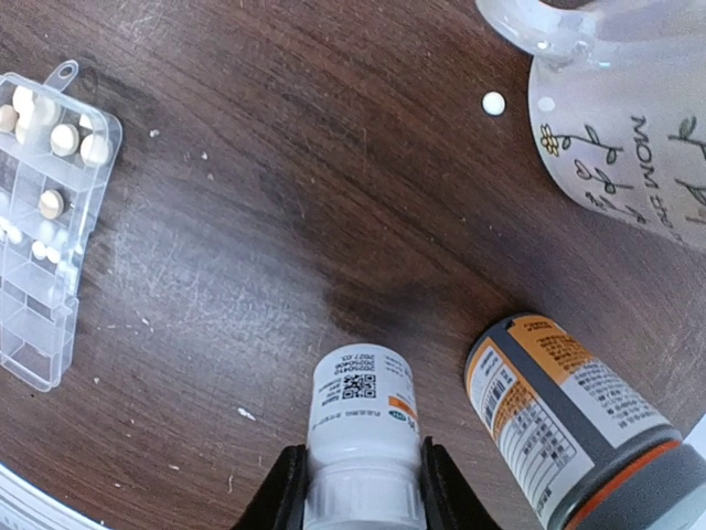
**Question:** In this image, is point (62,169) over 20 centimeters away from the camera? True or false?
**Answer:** false

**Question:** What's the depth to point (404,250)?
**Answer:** Point (404,250) lies at roughly 14.0 centimeters from the camera.

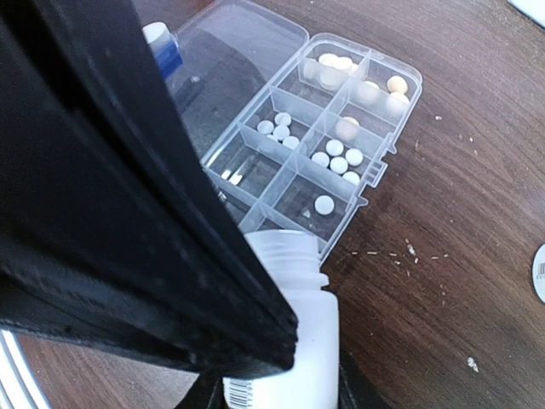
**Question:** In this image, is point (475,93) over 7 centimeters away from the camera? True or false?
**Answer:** true

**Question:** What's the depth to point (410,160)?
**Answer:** Point (410,160) lies at roughly 12.9 centimeters from the camera.

